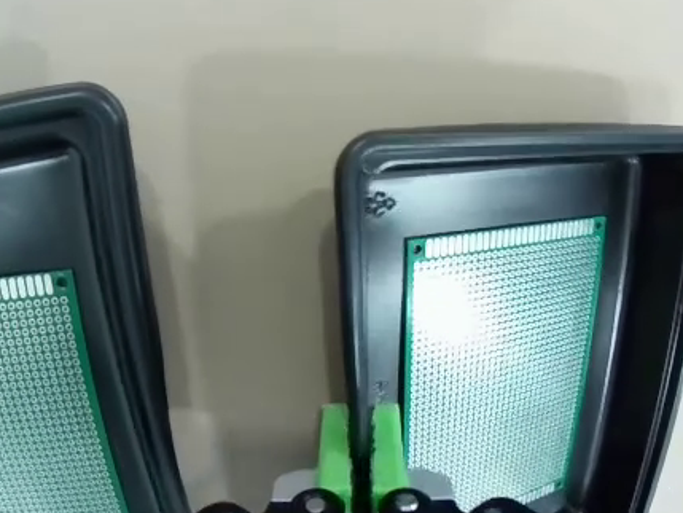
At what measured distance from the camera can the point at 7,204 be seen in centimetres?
12.6

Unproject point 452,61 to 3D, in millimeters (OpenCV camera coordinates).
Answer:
(32, -57, 158)

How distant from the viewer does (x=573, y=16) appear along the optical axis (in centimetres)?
16.6

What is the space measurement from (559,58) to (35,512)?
222mm

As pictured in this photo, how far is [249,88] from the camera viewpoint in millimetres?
142

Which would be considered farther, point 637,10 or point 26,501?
point 637,10

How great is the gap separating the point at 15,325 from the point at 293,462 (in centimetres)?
9.6

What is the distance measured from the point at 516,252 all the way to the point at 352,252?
0.064 meters

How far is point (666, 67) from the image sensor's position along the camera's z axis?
0.605ft

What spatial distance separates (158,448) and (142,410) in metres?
0.012

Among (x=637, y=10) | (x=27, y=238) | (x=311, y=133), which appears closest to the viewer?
(x=27, y=238)

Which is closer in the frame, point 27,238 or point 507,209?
point 27,238

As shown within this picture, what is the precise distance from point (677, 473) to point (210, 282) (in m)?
0.271

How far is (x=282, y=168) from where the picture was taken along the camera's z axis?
0.151 m

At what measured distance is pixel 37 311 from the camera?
0.136m

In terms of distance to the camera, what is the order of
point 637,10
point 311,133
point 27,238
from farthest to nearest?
point 637,10, point 311,133, point 27,238

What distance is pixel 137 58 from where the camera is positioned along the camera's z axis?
5.15 inches

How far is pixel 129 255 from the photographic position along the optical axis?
11.7 centimetres

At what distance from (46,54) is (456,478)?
17.7cm

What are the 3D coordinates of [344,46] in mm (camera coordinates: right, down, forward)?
(1, -56, 147)

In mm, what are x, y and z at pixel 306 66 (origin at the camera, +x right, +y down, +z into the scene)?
(-9, -50, 145)

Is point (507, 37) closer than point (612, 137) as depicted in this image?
No

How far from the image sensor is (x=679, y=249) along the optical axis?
16.0 centimetres
